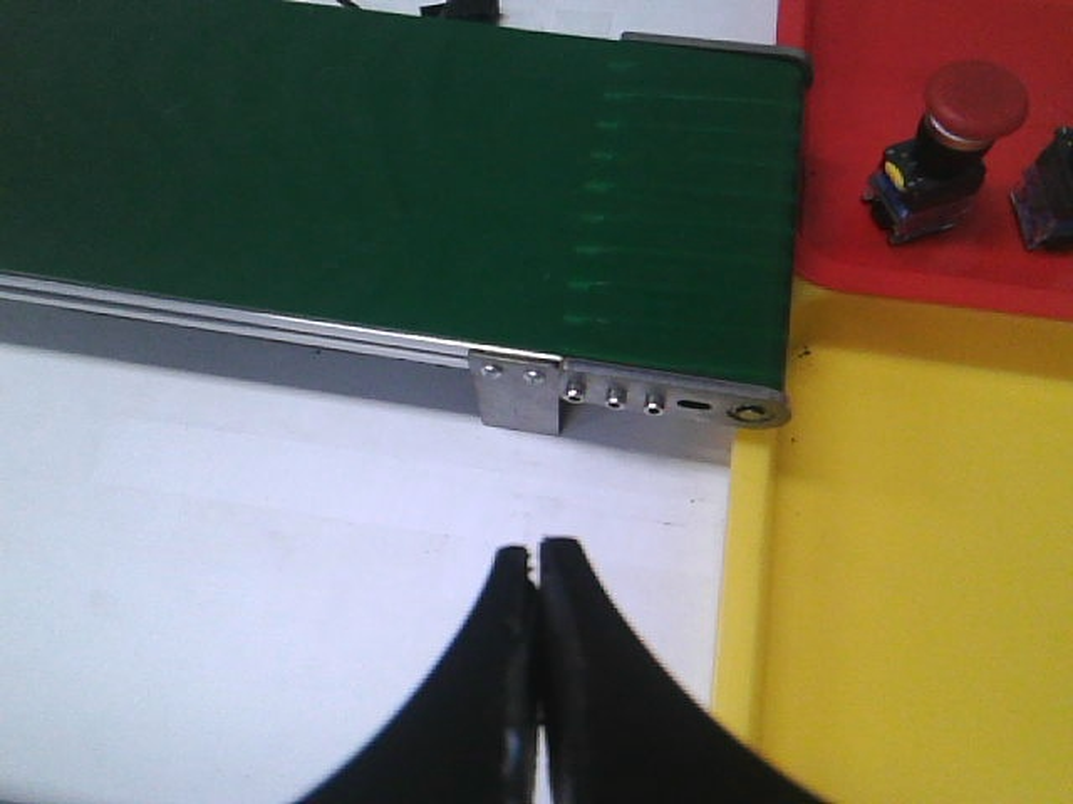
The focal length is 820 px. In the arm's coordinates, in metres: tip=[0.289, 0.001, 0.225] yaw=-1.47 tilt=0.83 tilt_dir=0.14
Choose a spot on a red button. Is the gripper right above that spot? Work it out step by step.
Red button: pixel (948, 141)
Where the gripper would land: (574, 729)
Offset right in the image ~ 0.150 m
Offset up in the image ~ 0.201 m
Image right, in the arm's axes = (cos(yaw), sin(yaw)) = (cos(-1.47), sin(-1.47)) = (0.101, -0.995)
Image up, in the arm's axes = (-sin(yaw), cos(yaw)) = (0.995, 0.101)
Move = offset right * image right + offset up * image up = 0.150 * (0.101, -0.995) + 0.201 * (0.995, 0.101) = (0.215, -0.129) m
New position = tip + move = (0.289, 0.001) + (0.215, -0.129) = (0.504, -0.128) m
Length of the move = sqrt(0.215**2 + (-0.129)**2) = 0.251 m
Lined up (within 0.02 m)? 0.251 >= 0.02, so no
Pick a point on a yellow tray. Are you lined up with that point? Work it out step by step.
Yellow tray: pixel (907, 570)
Where the gripper would land: (574, 729)
Offset right in the image ~ 0.128 m
Offset up in the image ~ 0.055 m
Image right, in the arm's axes = (cos(yaw), sin(yaw)) = (cos(-1.47), sin(-1.47)) = (0.101, -0.995)
Image up, in the arm's axes = (-sin(yaw), cos(yaw)) = (0.995, 0.101)
Move = offset right * image right + offset up * image up = 0.128 * (0.101, -0.995) + 0.055 * (0.995, 0.101) = (0.068, -0.122) m
New position = tip + move = (0.289, 0.001) + (0.068, -0.122) = (0.357, -0.121) m
Length of the move = sqrt(0.068**2 + (-0.122)**2) = 0.140 m
Lined up (within 0.02 m)? 0.140 >= 0.02, so no
